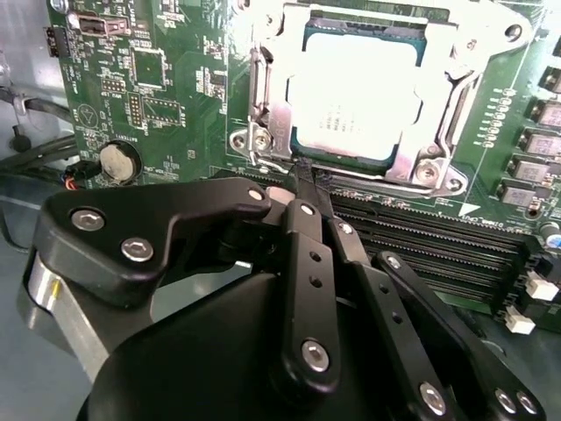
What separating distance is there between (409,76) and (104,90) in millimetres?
140

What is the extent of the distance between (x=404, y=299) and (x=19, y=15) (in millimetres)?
227

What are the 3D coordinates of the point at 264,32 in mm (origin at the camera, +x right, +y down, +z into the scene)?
(-6, -66, 130)

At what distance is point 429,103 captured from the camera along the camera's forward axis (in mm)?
125

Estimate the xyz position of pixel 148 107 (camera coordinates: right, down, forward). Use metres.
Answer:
(-0.062, -0.049, 0.166)

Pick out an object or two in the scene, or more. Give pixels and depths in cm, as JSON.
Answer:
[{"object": "cover", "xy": [263, 115], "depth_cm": 14.5}, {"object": "chip", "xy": [354, 92], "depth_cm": 12.8}]

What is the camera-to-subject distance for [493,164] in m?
0.13

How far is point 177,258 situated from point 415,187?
100 millimetres

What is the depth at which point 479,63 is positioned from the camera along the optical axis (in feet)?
0.38

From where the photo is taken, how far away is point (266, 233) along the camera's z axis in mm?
110

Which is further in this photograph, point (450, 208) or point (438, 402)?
point (450, 208)

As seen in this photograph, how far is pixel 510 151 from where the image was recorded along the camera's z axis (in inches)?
5.10

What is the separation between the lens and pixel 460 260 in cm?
15.5

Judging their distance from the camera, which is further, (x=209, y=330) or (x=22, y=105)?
(x=22, y=105)

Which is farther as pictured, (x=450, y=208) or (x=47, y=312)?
(x=450, y=208)

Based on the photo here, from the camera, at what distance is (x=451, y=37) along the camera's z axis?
0.11m

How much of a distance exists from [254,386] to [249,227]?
52 millimetres

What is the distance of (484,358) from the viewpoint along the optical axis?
88mm
